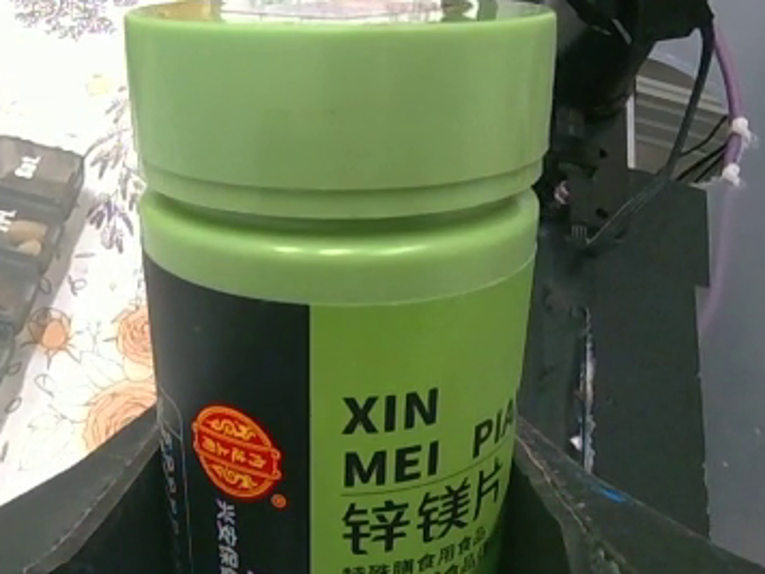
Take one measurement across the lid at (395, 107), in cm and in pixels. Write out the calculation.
True size: about 4.4 cm
Edges: (134, 107), (549, 107)
Size in pixels = 549 - 134 = 415 px
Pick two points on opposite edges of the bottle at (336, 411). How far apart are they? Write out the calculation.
True size: about 4.3 cm
Edges: (160, 411), (512, 411)
Size in pixels = 512 - 160 = 352 px
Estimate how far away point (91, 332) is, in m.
0.34
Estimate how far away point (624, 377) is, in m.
0.38
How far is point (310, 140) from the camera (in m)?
0.08
